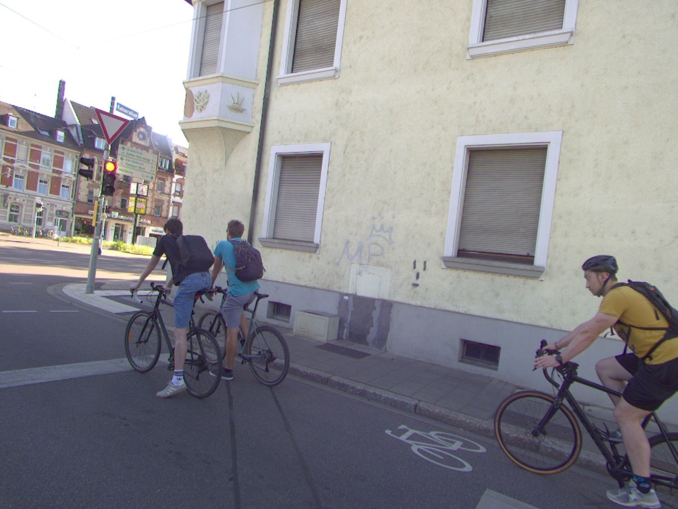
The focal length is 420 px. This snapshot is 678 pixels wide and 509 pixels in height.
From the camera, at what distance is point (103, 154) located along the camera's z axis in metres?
57.2

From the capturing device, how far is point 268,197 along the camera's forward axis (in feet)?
29.4

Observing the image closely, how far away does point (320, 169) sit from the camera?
27.9 ft

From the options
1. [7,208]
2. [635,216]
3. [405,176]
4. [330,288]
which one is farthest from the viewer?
[7,208]

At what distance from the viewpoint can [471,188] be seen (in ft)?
22.5

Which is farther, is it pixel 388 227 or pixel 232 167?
pixel 232 167

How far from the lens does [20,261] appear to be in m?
15.8

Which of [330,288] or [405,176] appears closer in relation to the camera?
[405,176]

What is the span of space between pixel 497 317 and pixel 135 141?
6508 centimetres

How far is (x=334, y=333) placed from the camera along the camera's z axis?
7.49m

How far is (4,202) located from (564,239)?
60.1 m

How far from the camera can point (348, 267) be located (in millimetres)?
7778

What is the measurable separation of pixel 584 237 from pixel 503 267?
1.13 meters

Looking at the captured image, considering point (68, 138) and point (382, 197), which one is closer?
point (382, 197)

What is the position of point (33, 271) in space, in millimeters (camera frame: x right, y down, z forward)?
(-9777, 519, 13477)

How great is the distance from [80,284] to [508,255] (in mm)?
11229

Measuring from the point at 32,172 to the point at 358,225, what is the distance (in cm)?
5775

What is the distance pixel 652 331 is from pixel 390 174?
504 cm

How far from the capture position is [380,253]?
7468 mm

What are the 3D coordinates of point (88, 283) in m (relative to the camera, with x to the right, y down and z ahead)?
(-7.17, 0.80, 12.04)

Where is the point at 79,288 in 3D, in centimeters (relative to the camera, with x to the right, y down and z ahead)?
(-680, 85, 1105)

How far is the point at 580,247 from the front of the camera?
19.1 feet

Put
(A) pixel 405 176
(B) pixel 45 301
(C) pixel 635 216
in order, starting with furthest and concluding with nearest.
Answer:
1. (B) pixel 45 301
2. (A) pixel 405 176
3. (C) pixel 635 216
